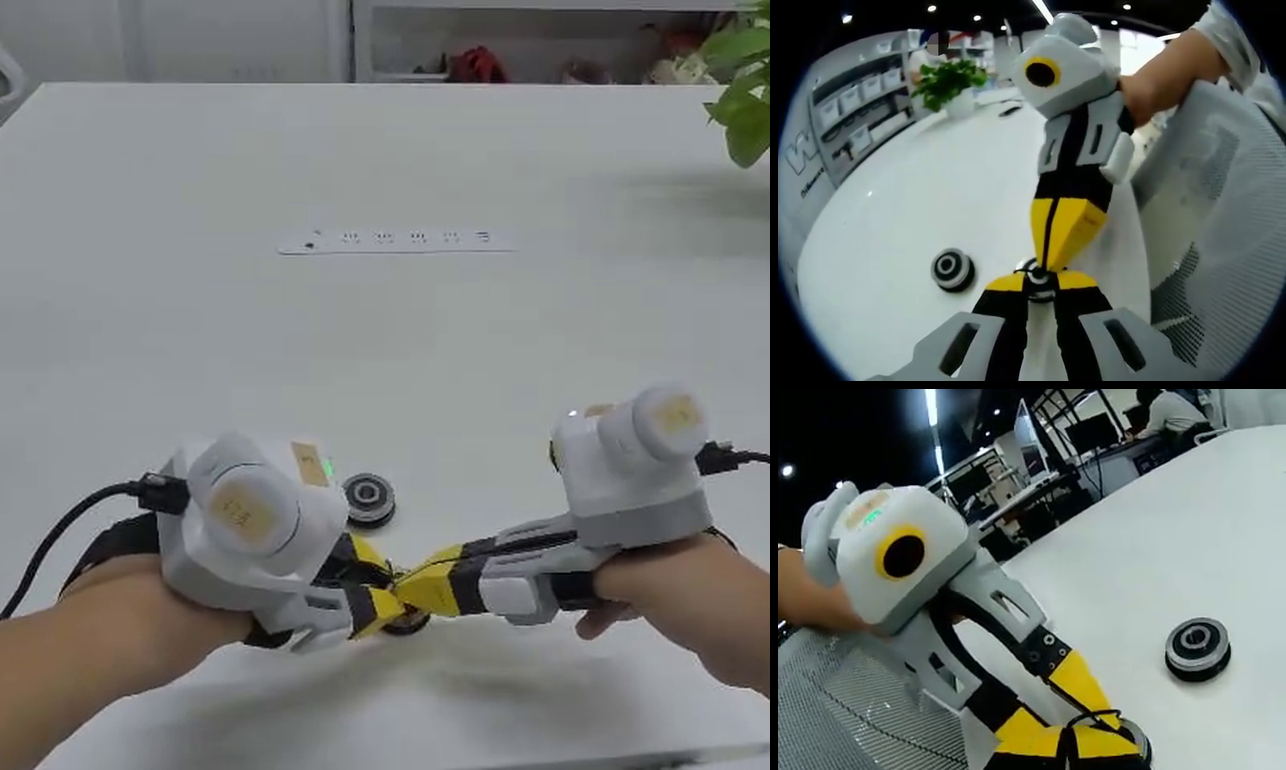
Does pixel x=1195, y=436 appear closer to the camera than pixel x=967, y=449 in this picture? Yes or no? Answer: Yes
Which has the larger depth value, pixel x=1165, y=427 or pixel x=987, y=605? Answer: pixel x=1165, y=427
Depth-wise, which is further back, pixel x=1070, y=410 or pixel x=1122, y=401? Answer: pixel x=1070, y=410
Is pixel x=1145, y=597 more distant from the camera than 0.11 metres? Yes or no? Answer: Yes
What distance separates pixel x=1122, y=401 from pixel x=1145, y=597? (Unit: metres) Roughly is fine. Number only. Answer: 4.0
